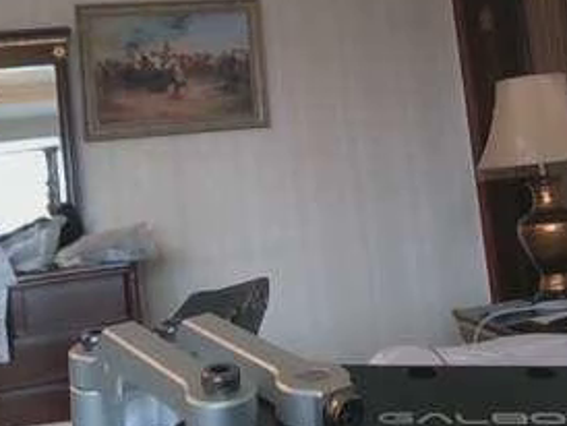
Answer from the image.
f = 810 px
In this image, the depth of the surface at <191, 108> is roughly 3.75 meters.
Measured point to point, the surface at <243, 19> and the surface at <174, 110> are 0.52 meters apart.
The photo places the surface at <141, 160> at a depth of 3.72 meters.
